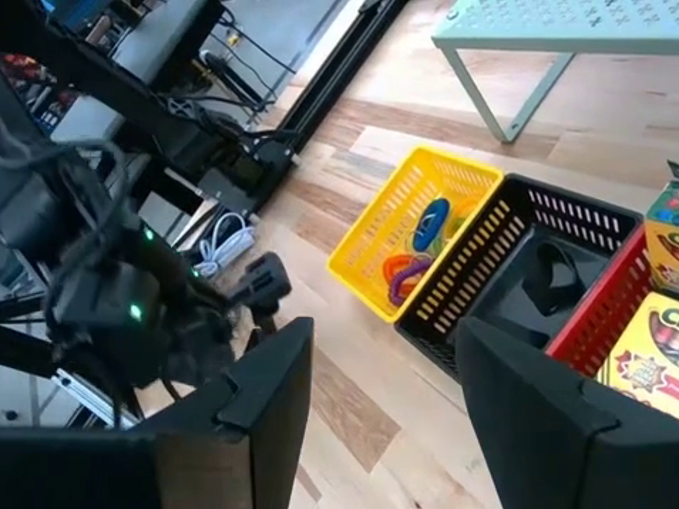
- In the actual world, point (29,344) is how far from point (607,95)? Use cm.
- approx. 70.8 centimeters
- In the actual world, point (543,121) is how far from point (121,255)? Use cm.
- approx. 39.4 centimeters
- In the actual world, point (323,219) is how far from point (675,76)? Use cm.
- approx. 37.8 centimeters
